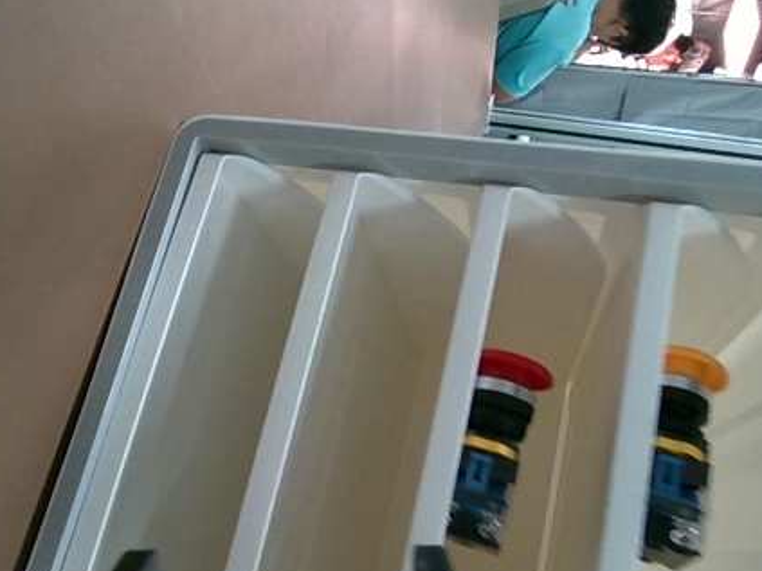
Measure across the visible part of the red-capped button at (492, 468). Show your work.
True size ≈ 7.7 cm
Endpoints: (474, 547), (519, 356)
Size in pixels = √((519 − 474)² + (547 − 356)²) = 196 px
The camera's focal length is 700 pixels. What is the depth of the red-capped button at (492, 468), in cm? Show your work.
Distance from the camera = focal length × true size ÷ size in pixels = 700 × 7.7 ÷ 196 = 27.5 cm
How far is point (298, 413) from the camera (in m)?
0.281
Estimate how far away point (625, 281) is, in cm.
29.3
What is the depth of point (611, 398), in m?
0.271
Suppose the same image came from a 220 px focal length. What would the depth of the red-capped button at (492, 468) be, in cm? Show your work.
Distance from the camera = focal length × true size ÷ size in pixels = 220 × 7.7 ÷ 196 = 8.6 cm
